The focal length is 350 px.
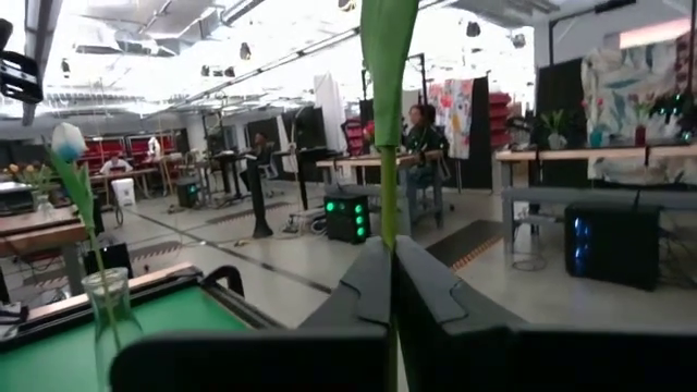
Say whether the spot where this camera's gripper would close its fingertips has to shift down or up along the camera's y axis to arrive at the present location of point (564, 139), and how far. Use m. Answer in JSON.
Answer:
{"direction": "up", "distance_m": 0.430}

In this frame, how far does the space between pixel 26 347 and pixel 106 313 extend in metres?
0.295

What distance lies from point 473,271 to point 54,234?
8.473 ft

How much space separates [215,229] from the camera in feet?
16.343

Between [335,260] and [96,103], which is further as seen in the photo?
[96,103]

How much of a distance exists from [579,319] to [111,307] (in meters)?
2.186

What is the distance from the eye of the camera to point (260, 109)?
17.952 ft

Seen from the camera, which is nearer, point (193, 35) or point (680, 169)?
point (680, 169)

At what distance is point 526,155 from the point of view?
2.593 m

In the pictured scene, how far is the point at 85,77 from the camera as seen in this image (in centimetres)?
481.3

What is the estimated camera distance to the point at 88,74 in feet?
15.814

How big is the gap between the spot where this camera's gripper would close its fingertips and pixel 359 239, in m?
3.670

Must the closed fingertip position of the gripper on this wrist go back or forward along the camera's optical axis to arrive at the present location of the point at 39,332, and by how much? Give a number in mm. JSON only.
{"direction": "forward", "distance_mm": 481}

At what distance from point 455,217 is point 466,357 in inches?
171.64

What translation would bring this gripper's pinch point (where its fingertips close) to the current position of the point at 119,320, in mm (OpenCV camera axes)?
(-290, 137, 319)

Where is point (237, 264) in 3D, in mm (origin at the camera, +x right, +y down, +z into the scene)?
(-1087, 694, 3501)

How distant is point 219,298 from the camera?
0.657 m

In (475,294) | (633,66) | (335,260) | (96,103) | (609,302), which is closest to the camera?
(475,294)

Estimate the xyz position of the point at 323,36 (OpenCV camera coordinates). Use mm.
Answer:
(-337, -2281, 5084)

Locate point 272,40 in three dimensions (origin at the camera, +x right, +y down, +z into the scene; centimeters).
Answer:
(-113.1, -233.0, 533.8)

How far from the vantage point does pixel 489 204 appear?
15.219 feet

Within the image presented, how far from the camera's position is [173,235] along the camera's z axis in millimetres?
4826

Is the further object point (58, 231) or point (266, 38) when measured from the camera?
point (266, 38)

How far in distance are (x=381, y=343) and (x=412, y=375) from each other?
5.4cm

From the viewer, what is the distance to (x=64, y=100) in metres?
4.744

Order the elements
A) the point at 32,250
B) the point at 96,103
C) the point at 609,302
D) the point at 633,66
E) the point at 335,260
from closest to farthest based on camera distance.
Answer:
1. the point at 32,250
2. the point at 609,302
3. the point at 633,66
4. the point at 335,260
5. the point at 96,103

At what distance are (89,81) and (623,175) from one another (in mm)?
6141
